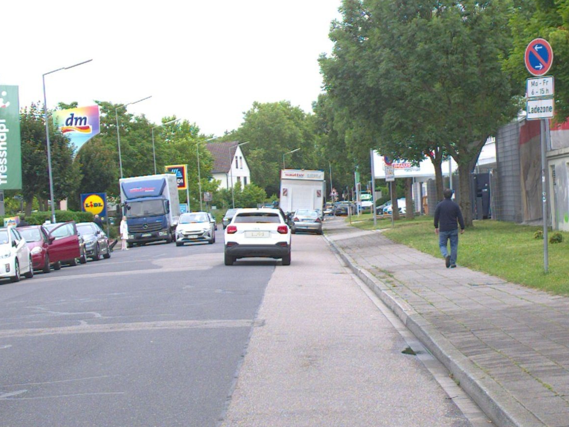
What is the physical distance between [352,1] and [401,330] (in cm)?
4142

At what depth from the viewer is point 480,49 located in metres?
57.3

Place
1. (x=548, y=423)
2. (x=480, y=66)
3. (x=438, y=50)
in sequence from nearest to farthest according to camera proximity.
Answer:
(x=548, y=423) < (x=438, y=50) < (x=480, y=66)

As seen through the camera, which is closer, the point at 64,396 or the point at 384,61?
the point at 64,396

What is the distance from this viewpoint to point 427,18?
190 feet

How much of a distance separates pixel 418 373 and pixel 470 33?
42.6 meters

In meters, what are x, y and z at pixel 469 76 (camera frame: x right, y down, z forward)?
(6.28, -4.60, 57.40)

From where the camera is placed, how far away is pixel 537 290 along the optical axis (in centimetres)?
2518

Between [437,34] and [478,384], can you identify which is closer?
[478,384]

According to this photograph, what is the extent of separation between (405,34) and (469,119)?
3945 millimetres

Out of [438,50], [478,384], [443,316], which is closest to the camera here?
[478,384]

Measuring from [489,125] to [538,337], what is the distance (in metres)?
53.8

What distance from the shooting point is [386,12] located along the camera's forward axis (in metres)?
59.5

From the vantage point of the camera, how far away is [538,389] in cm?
1252

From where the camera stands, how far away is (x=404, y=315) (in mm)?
23826

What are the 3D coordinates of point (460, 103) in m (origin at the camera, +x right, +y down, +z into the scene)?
(5.98, -3.74, 57.62)

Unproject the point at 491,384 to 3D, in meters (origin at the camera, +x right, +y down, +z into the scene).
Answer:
(1.61, 1.32, 13.11)

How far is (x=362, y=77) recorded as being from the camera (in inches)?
2343

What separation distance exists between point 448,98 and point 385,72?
236cm

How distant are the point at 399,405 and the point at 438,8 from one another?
4608 centimetres

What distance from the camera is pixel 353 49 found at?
6213 cm

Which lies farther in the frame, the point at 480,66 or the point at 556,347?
the point at 480,66

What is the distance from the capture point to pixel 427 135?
58.3m
